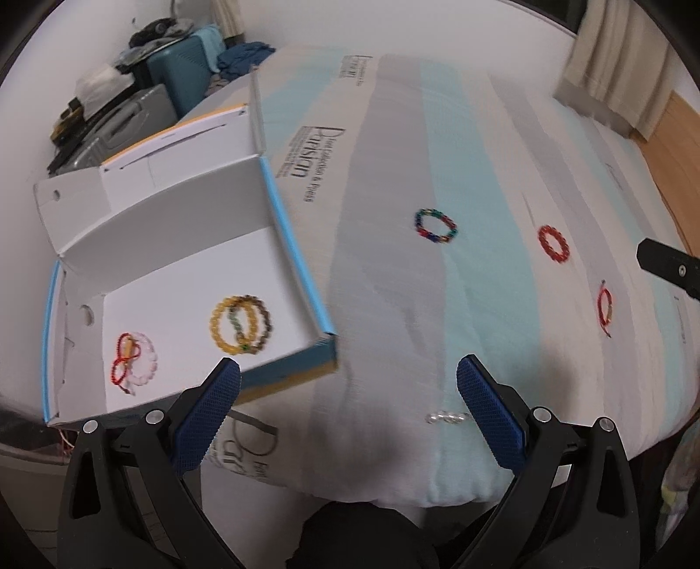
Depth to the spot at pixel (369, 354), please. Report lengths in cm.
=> About 28.9 cm.
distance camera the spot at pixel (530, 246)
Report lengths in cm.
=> About 36.6 cm.
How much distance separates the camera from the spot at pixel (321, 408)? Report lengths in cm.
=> About 26.2 cm.
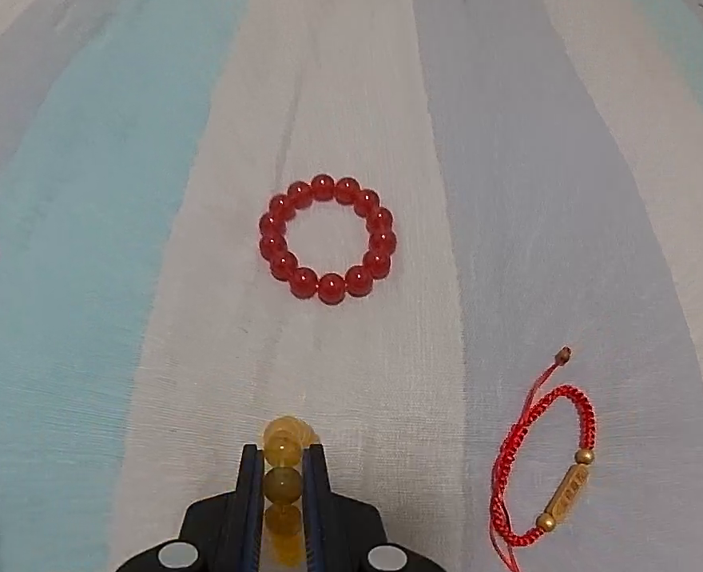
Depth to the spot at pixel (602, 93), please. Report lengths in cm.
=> About 35.4 cm.
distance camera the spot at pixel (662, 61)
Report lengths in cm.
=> About 40.7 cm.
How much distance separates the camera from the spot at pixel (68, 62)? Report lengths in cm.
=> About 35.2 cm.
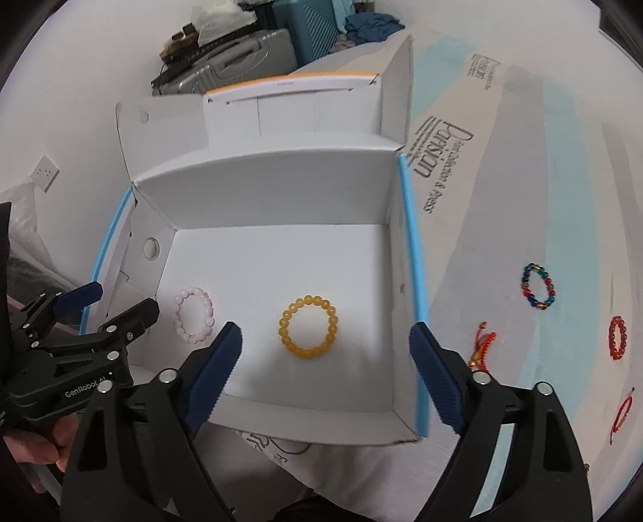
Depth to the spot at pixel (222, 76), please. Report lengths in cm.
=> About 49.5 cm.
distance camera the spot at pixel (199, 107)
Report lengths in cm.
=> About 36.5 cm.
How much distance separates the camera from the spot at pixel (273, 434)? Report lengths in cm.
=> About 12.0 cm.
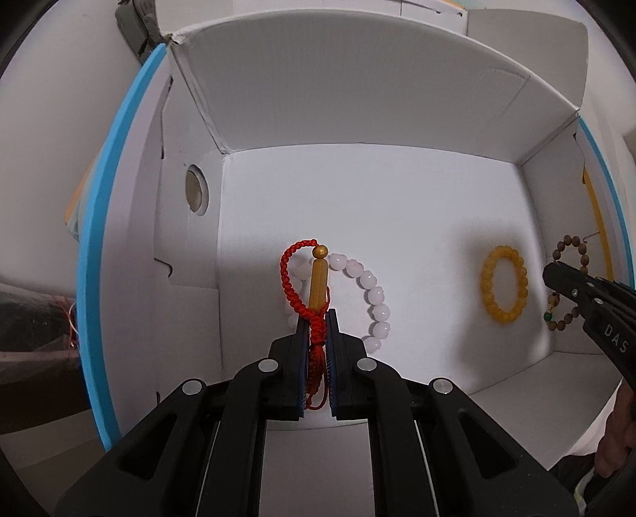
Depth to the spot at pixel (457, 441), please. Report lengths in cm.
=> About 4.2 cm.
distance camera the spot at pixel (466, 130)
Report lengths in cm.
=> About 16.3 cm.
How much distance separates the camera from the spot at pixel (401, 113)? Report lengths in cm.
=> About 15.3 cm.
